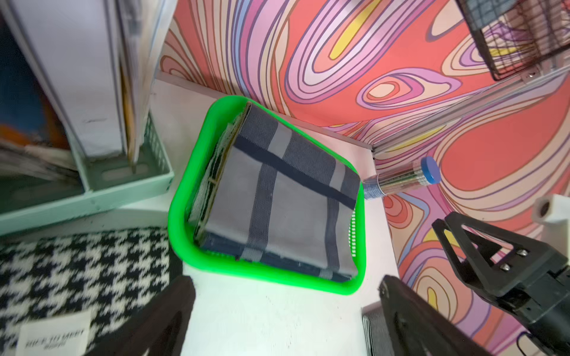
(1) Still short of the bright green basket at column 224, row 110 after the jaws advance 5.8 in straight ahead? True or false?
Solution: True
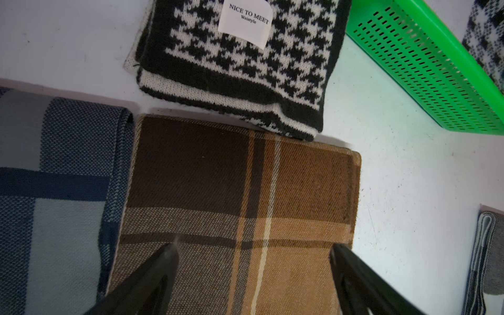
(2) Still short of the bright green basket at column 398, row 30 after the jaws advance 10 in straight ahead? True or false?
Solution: False
